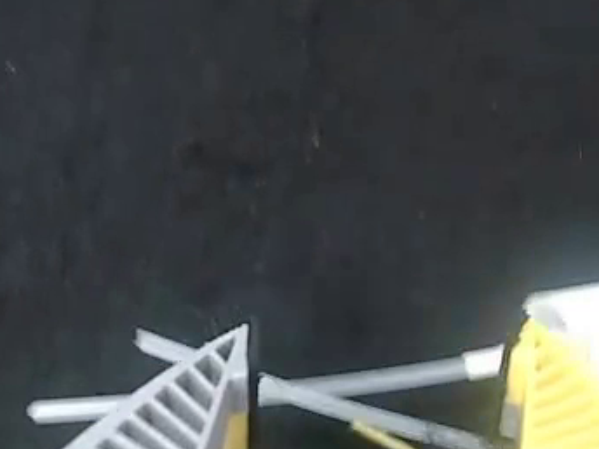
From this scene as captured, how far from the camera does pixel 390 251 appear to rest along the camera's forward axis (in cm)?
15.9

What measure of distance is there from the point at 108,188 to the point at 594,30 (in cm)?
11.1

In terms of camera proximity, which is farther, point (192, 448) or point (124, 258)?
point (124, 258)

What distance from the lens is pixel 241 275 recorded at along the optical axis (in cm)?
15.7

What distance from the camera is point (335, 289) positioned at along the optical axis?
156 millimetres

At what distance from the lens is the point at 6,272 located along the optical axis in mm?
156

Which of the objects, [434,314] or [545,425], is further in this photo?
[434,314]

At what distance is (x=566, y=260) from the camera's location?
6.29 inches

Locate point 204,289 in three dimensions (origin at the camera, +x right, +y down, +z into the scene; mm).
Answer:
(-19, 13, 156)

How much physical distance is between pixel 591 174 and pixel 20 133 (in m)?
0.119

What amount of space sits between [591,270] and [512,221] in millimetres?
19

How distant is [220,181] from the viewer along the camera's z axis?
16.2cm

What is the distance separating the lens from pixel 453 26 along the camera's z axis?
0.174 meters

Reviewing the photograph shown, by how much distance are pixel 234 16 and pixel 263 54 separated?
11mm

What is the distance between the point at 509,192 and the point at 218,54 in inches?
2.69

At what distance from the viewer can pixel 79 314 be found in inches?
6.06

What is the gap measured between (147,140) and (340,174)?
0.040 metres

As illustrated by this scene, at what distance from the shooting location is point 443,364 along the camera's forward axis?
153 mm

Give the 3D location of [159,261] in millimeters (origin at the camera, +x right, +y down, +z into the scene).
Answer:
(-27, 7, 157)

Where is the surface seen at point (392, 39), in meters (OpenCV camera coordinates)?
(0.020, -0.041, 0.173)
